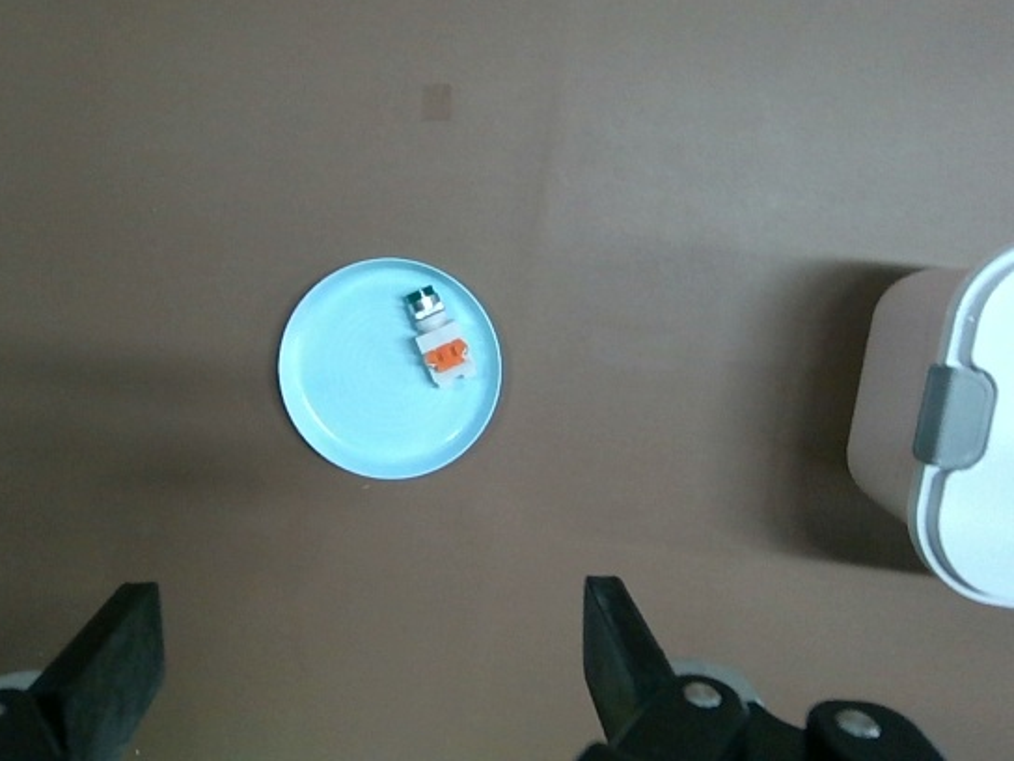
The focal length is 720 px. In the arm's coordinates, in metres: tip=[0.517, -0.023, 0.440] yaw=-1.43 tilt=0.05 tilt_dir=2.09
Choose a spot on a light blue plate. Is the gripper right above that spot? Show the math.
Light blue plate: at (366, 405)
Going straight down, the gripper lands at: (435, 344)
Offset right in the picture: about -0.060 m
Offset up in the picture: about -0.055 m
Picture right, in the arm's axes = (cos(yaw), sin(yaw)) = (cos(-1.43), sin(-1.43)) = (0.140, -0.990)
Picture up, in the arm's axes = (-sin(yaw), cos(yaw)) = (0.990, 0.140)
Move = offset right * picture right + offset up * picture up = -0.060 * (0.140, -0.990) + (-0.055) * (0.990, 0.140) = (-0.063, 0.052) m
Target = tip + move = (0.517, -0.023) + (-0.063, 0.052) = (0.454, 0.029) m
Length of the move = sqrt((-0.063)^2 + 0.052^2) = 0.082 m
Lined up (within 0.02 m)? 0.082 >= 0.02, so no
